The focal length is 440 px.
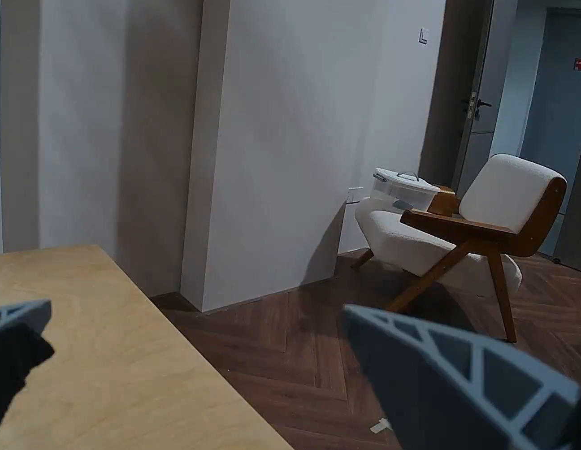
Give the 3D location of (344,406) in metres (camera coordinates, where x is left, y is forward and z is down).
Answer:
(-0.190, 1.513, 0.606)

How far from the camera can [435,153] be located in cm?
319.1

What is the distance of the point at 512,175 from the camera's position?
207.0cm

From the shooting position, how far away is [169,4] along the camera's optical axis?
1512mm

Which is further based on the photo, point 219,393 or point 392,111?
point 392,111

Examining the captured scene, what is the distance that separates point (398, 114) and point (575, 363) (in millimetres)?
1625

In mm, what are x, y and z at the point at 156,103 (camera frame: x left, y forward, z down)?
(505, 1613, -471)

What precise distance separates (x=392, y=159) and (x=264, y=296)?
1299mm

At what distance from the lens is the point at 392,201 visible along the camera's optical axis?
2252 mm

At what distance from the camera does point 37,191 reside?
1.396 m

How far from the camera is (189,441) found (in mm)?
297

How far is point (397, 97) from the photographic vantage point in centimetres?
271.9

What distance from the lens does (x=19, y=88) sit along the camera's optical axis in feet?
4.072

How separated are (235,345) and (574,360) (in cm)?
150.9

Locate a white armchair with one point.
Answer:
(485, 214)

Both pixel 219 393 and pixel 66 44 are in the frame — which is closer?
pixel 219 393

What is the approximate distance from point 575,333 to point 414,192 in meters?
1.085

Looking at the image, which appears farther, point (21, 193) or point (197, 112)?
point (197, 112)
